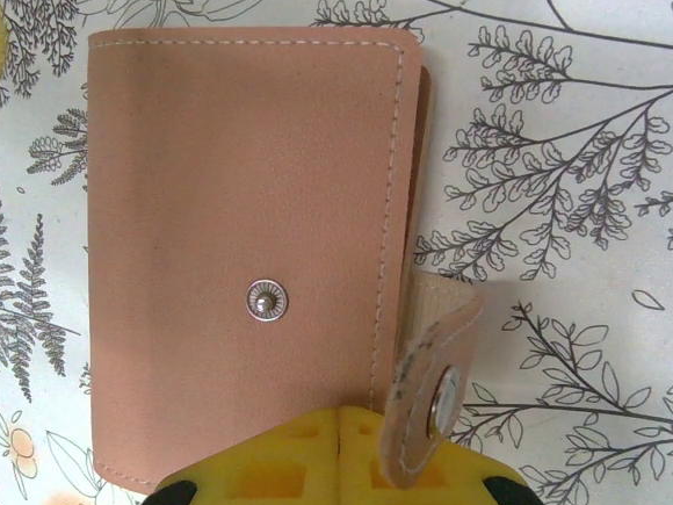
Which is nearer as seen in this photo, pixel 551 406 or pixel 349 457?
pixel 349 457

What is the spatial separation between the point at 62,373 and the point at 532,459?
133mm

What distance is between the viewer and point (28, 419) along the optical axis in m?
0.146

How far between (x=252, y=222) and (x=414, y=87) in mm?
40

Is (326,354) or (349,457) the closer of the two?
(349,457)

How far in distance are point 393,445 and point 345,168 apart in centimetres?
5.0

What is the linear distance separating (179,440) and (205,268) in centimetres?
4.2

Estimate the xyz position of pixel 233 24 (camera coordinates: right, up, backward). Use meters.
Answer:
(-0.024, 0.053, -0.105)

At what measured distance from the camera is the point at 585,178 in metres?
0.084

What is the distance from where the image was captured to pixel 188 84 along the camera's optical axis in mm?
91

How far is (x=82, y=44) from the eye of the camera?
0.394ft

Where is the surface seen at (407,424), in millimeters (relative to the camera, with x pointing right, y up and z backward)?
(10, -24, -62)

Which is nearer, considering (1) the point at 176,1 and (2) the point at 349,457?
(2) the point at 349,457

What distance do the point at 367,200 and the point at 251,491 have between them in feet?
0.178

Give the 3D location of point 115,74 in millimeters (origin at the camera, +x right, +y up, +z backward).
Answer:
(-47, 37, -95)

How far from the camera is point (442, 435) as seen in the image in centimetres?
7.2

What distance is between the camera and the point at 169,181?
0.095 meters

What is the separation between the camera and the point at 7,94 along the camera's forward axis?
0.431 feet

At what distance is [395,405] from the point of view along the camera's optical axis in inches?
2.41

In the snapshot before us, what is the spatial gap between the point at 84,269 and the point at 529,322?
0.119 m

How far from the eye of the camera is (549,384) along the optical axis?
9.0cm
